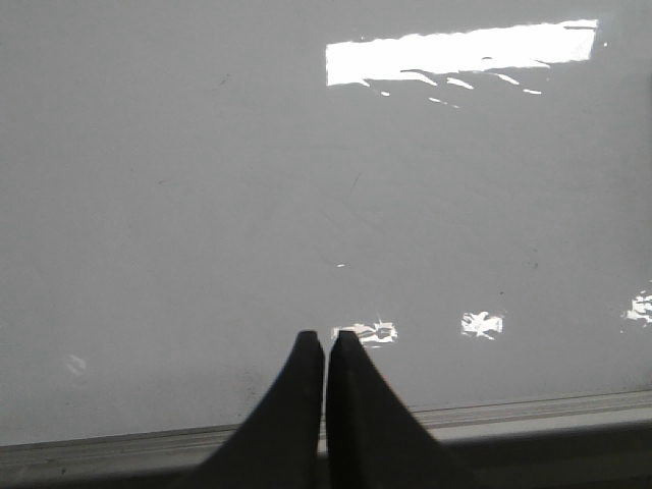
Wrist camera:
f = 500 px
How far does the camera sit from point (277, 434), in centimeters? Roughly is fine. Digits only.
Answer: 7
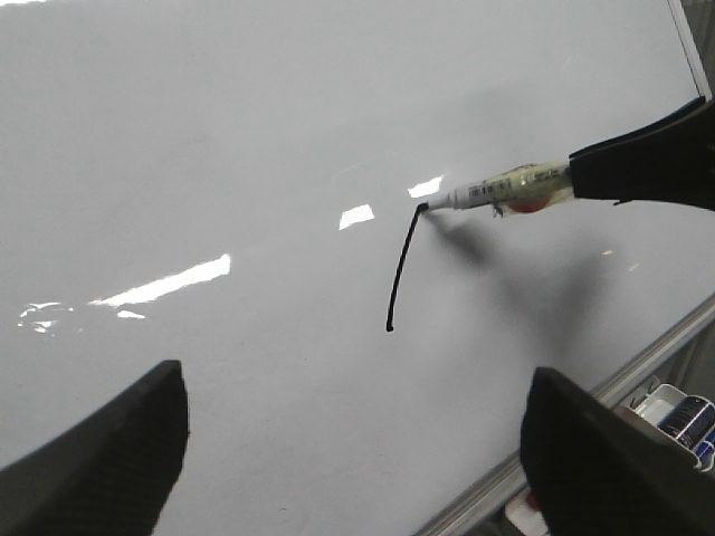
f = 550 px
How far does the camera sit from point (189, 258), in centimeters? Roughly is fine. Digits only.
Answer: 25
